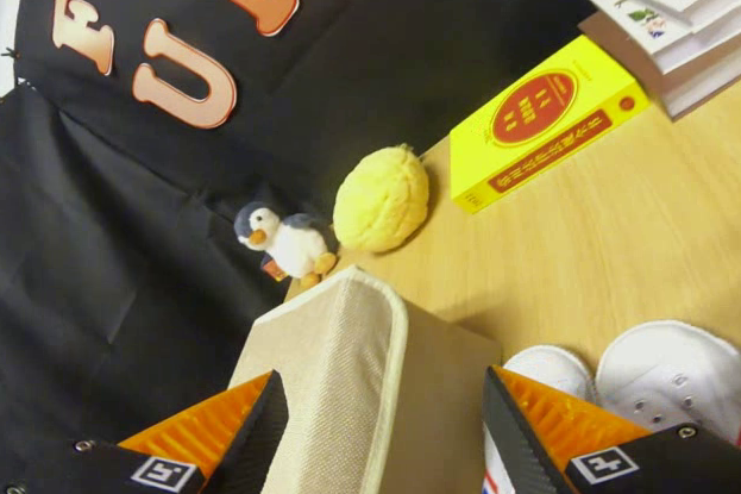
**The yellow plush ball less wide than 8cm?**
Nope

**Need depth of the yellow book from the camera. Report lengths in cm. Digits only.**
37.6

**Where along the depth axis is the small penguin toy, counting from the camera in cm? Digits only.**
73.9

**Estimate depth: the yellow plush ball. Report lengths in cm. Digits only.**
52.5

